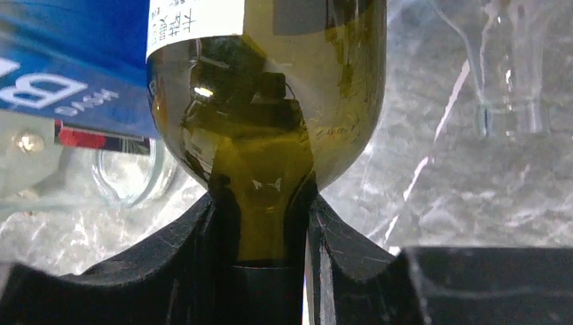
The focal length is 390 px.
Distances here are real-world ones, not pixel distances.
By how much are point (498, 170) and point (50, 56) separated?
9.17 inches

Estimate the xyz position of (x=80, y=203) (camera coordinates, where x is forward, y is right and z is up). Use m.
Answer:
(0.331, -0.179, -0.036)

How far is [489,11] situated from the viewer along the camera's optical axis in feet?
0.563

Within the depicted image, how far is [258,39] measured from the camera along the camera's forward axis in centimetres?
9.0

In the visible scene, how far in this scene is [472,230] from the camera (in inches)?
9.18

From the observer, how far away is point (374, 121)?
4.56 inches

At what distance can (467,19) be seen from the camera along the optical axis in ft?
0.589

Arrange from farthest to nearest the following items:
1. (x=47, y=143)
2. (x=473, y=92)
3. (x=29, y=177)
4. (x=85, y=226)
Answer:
(x=85, y=226), (x=47, y=143), (x=29, y=177), (x=473, y=92)

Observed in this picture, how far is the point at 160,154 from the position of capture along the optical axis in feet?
1.039

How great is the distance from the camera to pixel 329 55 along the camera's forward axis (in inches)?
3.78

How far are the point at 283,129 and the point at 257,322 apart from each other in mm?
56

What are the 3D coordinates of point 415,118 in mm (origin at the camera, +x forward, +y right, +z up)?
(252, 84, 29)

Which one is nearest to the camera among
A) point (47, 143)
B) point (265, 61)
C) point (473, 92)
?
point (265, 61)

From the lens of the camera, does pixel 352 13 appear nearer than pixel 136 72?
Yes

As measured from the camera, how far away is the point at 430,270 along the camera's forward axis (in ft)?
0.113

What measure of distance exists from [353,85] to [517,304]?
0.253ft

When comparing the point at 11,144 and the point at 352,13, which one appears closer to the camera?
the point at 352,13

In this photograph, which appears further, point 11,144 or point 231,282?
point 11,144

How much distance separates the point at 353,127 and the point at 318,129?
0.037ft

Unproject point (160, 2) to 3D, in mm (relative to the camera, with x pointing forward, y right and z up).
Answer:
(99, -33, 42)

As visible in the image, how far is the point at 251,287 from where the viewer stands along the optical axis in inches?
4.32

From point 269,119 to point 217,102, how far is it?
0.045 ft
